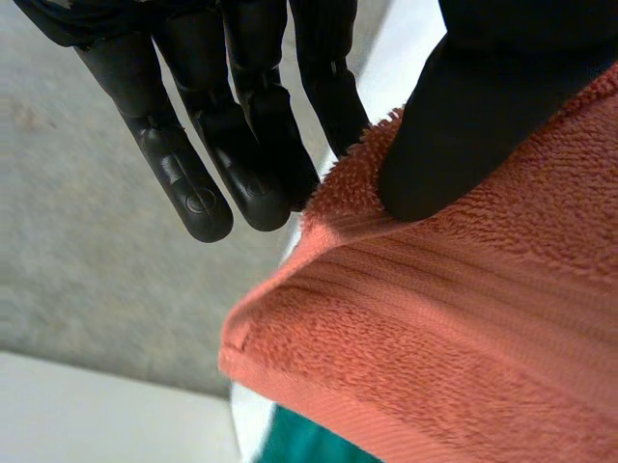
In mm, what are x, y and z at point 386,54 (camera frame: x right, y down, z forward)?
(113, -266, 556)

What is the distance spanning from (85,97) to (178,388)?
1.514 feet

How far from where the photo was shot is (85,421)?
1.526 feet

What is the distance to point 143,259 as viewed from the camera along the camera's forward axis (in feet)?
1.881

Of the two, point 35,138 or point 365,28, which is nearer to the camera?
point 35,138

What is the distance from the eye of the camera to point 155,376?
1.994 feet

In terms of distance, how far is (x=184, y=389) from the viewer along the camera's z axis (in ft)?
2.046

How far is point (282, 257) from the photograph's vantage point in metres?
0.638

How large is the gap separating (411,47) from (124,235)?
0.480 meters

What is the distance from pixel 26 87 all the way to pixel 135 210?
0.674ft

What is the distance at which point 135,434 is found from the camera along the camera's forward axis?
0.475 m

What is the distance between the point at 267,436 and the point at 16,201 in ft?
1.514

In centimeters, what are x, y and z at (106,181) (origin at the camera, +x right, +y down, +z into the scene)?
(-29.1, -7.6, 54.0)

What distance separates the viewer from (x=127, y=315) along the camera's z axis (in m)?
0.580

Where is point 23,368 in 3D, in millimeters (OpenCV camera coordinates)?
(-388, 182, 509)

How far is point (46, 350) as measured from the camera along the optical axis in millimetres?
553

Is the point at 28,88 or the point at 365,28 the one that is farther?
the point at 365,28

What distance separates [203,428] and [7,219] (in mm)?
396

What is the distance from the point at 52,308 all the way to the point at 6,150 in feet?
0.738

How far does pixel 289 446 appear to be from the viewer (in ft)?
0.981
